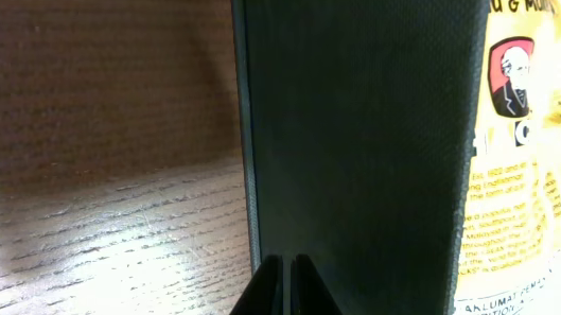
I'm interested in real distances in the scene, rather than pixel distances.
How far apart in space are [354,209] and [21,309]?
10.0cm

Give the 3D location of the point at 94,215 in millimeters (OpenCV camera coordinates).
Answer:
(-56, 18, 104)

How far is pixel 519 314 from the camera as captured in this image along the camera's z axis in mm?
93

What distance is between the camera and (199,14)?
105mm

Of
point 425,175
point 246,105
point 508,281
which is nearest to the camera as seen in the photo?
point 425,175

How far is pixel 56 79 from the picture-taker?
9.1 centimetres

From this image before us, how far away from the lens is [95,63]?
0.09m

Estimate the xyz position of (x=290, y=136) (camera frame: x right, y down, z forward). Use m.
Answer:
(0.003, -0.006, 0.094)

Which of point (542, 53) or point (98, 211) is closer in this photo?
point (542, 53)

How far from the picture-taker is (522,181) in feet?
0.26

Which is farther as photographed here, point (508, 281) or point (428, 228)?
point (508, 281)

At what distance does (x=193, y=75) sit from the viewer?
0.11 m

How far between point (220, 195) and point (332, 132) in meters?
0.06

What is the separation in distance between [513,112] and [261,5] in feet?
0.22

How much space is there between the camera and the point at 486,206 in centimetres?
7.6

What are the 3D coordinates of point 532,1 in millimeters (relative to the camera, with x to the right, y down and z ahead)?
(57, -35, 75)

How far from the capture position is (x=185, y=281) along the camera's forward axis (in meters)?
0.12

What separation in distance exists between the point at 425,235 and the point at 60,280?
0.10 metres

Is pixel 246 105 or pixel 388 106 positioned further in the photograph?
pixel 246 105

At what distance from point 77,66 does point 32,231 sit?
0.158 feet

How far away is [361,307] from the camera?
0.08 m

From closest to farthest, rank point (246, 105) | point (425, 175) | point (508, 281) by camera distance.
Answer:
point (425, 175)
point (508, 281)
point (246, 105)

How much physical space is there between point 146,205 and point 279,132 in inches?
1.97
